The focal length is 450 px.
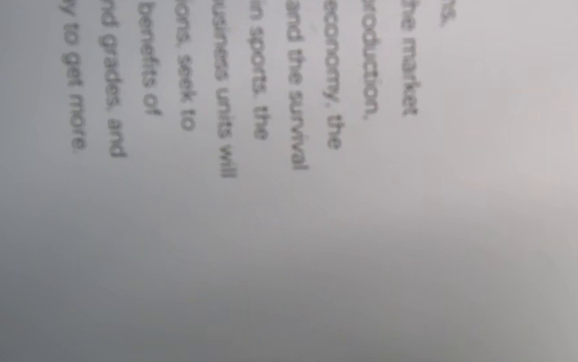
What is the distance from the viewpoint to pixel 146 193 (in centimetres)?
9.7

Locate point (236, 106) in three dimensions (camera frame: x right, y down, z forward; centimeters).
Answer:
(-0.9, -1.3, 9.5)

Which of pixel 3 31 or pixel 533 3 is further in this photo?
pixel 3 31

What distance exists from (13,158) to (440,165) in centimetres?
7.8

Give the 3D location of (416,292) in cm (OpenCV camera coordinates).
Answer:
(2.6, 2.1, 8.5)

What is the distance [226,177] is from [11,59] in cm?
4.1

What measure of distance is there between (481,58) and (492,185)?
2.1 centimetres

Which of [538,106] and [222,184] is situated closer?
[538,106]

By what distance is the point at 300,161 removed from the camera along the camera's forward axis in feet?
0.302

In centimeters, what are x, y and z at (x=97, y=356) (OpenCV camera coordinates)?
(-3.7, 3.3, 9.7)

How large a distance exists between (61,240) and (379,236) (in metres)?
0.061

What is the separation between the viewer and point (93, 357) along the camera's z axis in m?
0.096

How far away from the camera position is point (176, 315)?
98 mm

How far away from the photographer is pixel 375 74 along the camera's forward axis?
0.083 m

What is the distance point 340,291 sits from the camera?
3.60 inches

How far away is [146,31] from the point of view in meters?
0.096

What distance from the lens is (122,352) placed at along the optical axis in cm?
9.7

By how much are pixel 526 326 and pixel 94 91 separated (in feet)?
0.304

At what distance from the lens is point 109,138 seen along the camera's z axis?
0.096 m
